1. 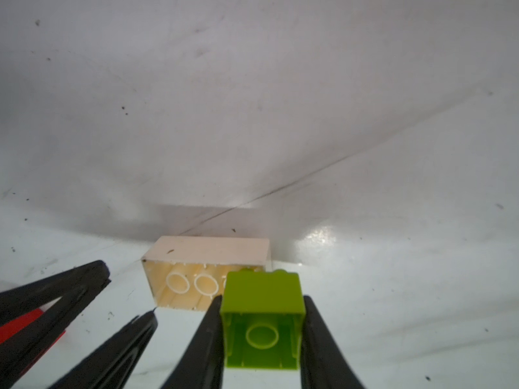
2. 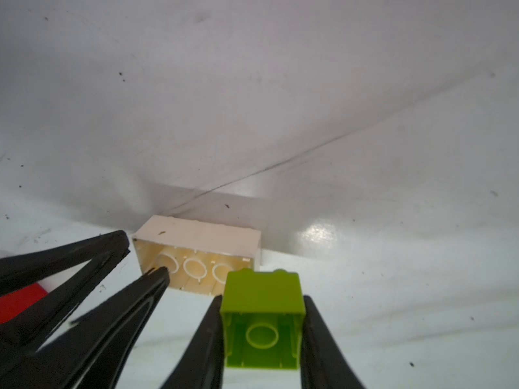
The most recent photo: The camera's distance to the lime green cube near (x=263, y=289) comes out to 3 in.
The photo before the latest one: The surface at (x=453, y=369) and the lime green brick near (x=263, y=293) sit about 6 in from each other.
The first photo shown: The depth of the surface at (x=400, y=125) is 3 in.
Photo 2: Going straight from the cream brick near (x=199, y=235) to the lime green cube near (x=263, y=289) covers 2 in.
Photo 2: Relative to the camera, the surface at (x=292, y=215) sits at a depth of 5 in.
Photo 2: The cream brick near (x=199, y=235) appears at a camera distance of 5 in.
